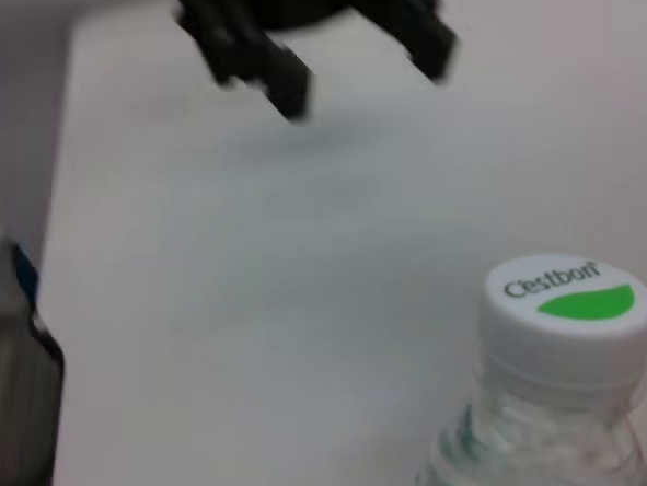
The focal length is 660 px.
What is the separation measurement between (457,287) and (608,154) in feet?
0.514

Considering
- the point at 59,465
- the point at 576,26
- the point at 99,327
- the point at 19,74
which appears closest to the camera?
the point at 59,465

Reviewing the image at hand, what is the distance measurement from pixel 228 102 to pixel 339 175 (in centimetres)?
13.9

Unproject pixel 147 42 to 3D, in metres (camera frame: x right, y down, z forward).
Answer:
(-0.168, -0.192, 0.644)

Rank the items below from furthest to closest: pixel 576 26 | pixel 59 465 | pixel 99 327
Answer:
pixel 576 26 > pixel 99 327 > pixel 59 465

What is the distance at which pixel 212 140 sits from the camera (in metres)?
0.534

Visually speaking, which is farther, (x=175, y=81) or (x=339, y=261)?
(x=175, y=81)

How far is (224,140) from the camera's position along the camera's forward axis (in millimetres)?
532

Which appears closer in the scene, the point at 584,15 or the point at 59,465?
the point at 59,465

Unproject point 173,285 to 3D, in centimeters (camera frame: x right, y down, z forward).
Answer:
(-9.9, 2.8, 44.1)

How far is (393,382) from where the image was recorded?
367 mm

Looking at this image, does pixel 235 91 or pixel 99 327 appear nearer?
pixel 99 327

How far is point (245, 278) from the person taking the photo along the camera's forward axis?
436 millimetres

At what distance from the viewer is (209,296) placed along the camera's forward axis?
43.0 centimetres

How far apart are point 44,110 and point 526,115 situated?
0.578 metres

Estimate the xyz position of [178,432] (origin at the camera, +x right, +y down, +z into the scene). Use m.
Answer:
(-0.079, 0.104, 0.364)

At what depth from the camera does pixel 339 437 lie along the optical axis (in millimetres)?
349

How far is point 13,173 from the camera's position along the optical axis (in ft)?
2.881

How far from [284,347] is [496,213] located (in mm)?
168

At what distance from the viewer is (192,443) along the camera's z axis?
0.359 meters

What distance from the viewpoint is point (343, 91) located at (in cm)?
55.2

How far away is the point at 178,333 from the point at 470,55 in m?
0.336

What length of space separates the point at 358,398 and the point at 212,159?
0.241 meters
